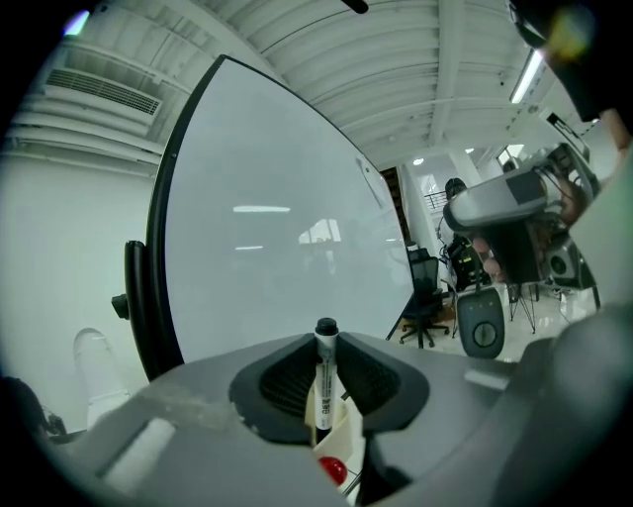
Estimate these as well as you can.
Operator: What's the depth of pixel (x=391, y=314) in this frame?
(A) 51.2 centimetres (B) 105.2 centimetres
Robot: (A) 51.2 centimetres
Operator: how far away is pixel (x=227, y=303) from the camera in this shot
(A) 14.2 centimetres (B) 6.7 centimetres (C) 30.1 centimetres
Robot: (A) 14.2 centimetres
Operator: So how far away from us is pixel (x=288, y=169) in this picture?
(A) 18.4 centimetres (B) 9.0 centimetres (C) 12.9 centimetres (D) 26.4 centimetres
Robot: (D) 26.4 centimetres
Operator: Let me know the depth of pixel (x=430, y=372).
(A) 13.4 centimetres (B) 4.1 centimetres (C) 7.5 centimetres
Robot: (B) 4.1 centimetres
Operator: distance from camera to pixel (x=278, y=360)?
(A) 6.3 centimetres (B) 4.3 centimetres (C) 2.9 centimetres
Robot: (A) 6.3 centimetres
Operator: How much distance lies between pixel (x=227, y=303) and pixel (x=278, y=360), point to point?
(A) 5.7 centimetres (B) 11.1 centimetres (C) 3.0 centimetres (D) 21.3 centimetres
Robot: (B) 11.1 centimetres
Operator: What's the z-distance of pixel (x=235, y=270) from the camera?
(A) 15.7 centimetres (B) 27.1 centimetres
Robot: (A) 15.7 centimetres
